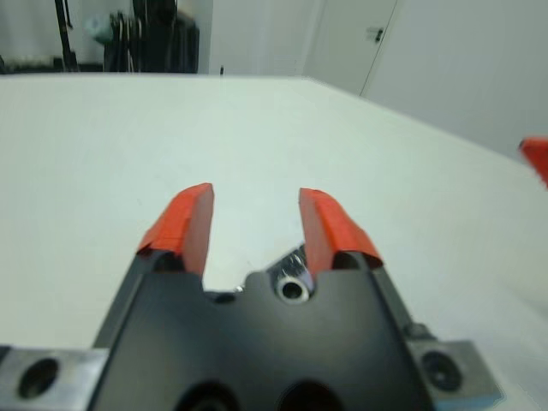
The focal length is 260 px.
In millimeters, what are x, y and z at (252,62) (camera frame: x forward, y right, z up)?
(2939, -63, 1739)

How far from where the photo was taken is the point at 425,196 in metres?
0.365

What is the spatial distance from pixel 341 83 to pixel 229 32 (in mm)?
1272

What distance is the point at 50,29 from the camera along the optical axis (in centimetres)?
240.2

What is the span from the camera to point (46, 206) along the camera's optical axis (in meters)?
0.189

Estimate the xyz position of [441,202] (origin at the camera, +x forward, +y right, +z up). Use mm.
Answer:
(358, 256, 18)

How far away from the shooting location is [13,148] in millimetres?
232

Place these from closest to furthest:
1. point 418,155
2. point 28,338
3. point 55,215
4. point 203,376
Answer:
1. point 203,376
2. point 28,338
3. point 55,215
4. point 418,155

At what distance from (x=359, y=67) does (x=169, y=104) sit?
2.705 meters

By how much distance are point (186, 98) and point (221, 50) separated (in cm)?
275.6

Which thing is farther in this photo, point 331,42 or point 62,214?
point 331,42

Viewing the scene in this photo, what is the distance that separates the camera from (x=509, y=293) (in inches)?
9.10

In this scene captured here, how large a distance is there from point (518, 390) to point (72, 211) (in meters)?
0.328

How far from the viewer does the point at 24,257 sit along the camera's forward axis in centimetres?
15.8

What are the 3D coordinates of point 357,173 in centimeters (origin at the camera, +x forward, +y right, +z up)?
(37.3, 14.5, 6.1)

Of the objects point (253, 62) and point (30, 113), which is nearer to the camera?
point (30, 113)

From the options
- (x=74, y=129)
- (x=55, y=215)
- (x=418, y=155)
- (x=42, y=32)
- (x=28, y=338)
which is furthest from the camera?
(x=42, y=32)

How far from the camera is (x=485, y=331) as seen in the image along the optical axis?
188mm

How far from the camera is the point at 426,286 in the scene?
214mm

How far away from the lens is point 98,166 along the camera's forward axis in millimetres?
241

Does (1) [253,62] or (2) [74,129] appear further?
(1) [253,62]

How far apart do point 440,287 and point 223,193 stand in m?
0.211

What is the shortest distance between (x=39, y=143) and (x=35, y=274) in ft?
0.526
